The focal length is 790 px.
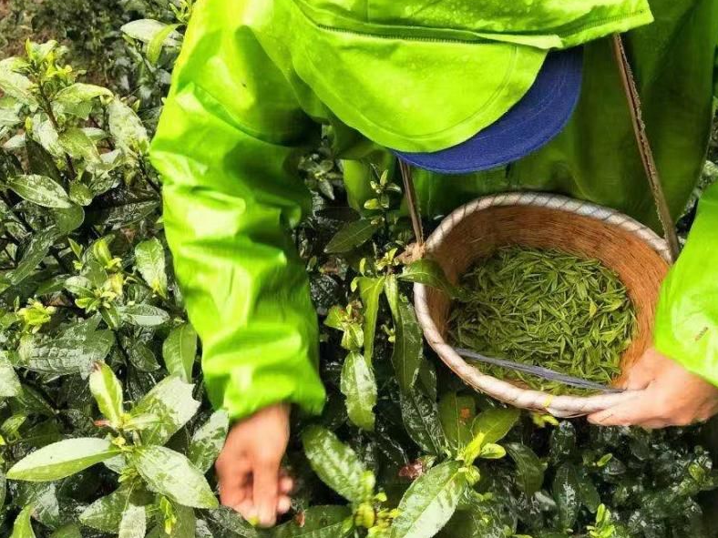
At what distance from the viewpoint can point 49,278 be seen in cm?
173

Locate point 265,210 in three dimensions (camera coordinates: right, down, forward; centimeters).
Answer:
(-18, -11, 153)

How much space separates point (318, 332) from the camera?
169 cm

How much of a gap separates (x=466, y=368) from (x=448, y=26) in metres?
0.83

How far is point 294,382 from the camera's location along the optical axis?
1496 millimetres

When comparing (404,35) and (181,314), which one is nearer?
(404,35)

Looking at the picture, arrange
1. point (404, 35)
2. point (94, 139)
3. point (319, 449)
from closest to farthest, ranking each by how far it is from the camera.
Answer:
1. point (404, 35)
2. point (319, 449)
3. point (94, 139)

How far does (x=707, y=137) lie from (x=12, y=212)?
1.51 metres

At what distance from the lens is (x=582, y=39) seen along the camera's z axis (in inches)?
37.1

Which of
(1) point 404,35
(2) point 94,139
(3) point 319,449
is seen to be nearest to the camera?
(1) point 404,35

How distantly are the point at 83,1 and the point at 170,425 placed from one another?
9.60ft

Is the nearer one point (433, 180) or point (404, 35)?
point (404, 35)

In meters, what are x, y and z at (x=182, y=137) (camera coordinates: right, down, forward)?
(-0.33, -0.25, 1.45)

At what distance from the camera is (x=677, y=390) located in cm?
155

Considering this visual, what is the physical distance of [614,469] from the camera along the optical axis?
1930 mm

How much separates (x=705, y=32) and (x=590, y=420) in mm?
760

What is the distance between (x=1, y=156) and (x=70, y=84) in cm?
21

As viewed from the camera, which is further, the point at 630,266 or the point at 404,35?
the point at 630,266

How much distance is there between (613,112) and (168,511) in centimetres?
110

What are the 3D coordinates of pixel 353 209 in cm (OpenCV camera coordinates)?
(-1, -14, 187)

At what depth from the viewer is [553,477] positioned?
1.89 meters

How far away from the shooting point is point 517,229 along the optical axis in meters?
2.06

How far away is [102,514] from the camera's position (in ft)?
4.05
